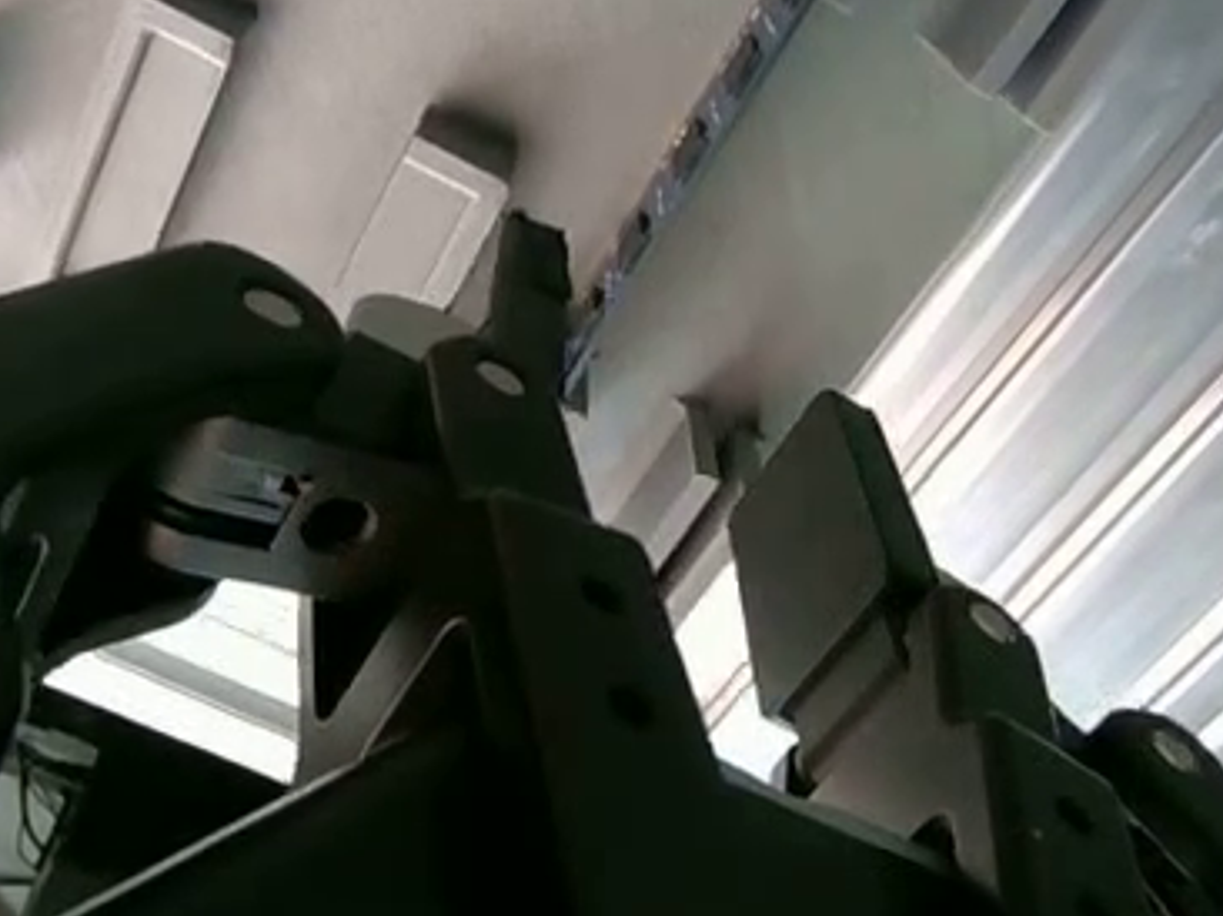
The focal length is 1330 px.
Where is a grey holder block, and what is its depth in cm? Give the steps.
Location: (182, 25)
Edge pixels: (89, 107), (196, 153)
Size in the image = sqrt((196 - 89)^2 + (153 - 107)^2) = 116 px
Real size ≈ 1.7 cm
Distance from the camera = focal length * real size / size in the image = 1330 * 1.7 / 116 = 19.5 cm
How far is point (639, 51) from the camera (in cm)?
21.2
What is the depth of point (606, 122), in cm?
21.8
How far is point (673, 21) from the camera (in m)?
0.209
